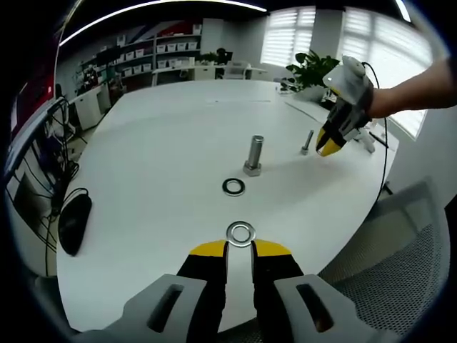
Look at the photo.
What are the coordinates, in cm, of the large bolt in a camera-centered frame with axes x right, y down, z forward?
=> 2.7, -3.0, 23.9
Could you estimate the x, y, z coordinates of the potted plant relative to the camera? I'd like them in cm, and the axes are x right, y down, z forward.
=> 50.3, -64.8, 69.8
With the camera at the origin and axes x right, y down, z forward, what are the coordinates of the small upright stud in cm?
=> 16.3, -7.4, 31.2
